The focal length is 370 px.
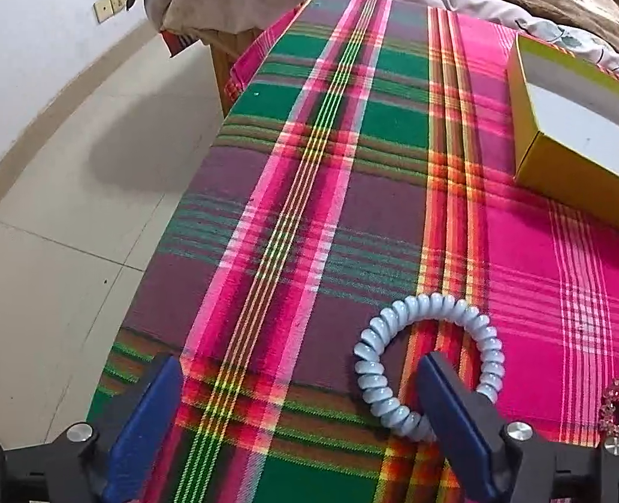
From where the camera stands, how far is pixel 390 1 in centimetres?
30.4

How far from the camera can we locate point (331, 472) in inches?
4.01

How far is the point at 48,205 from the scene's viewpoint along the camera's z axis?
81.9cm

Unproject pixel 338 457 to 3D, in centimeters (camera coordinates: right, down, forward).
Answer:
(1.0, 6.5, 10.4)

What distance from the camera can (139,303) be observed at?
13.2 centimetres

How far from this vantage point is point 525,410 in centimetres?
11.0

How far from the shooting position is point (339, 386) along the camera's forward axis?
0.117 metres

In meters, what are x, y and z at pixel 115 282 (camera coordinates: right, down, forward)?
(-0.413, 0.066, 0.710)

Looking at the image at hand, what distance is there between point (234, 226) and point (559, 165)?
0.157 m

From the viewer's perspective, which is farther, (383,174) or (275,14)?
(275,14)

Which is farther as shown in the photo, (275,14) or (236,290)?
(275,14)

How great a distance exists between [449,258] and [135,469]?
5.25 inches

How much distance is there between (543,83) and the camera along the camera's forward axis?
0.741 feet

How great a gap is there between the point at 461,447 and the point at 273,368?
6.7 centimetres

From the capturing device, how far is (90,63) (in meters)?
1.049

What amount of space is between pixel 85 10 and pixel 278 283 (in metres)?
1.408

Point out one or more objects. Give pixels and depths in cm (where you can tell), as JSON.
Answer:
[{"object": "checked bench", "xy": [305, 210], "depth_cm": 15.7}, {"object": "blue coil band", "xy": [371, 368]}]

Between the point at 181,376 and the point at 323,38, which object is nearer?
the point at 181,376
